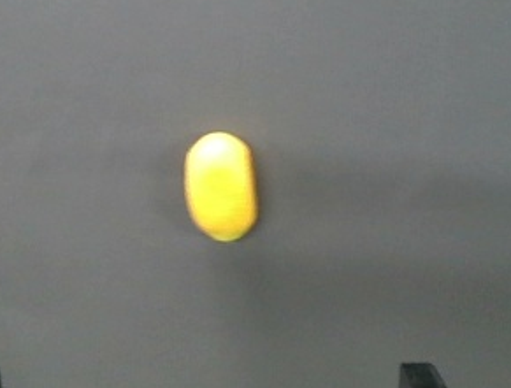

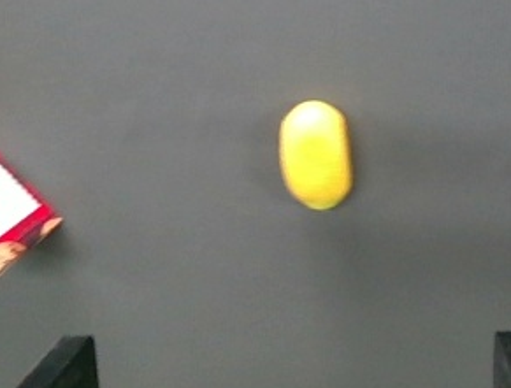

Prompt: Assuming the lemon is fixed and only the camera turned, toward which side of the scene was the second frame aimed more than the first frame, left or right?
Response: left

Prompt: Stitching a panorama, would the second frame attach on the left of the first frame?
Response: yes

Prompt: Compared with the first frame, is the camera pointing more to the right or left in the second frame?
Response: left

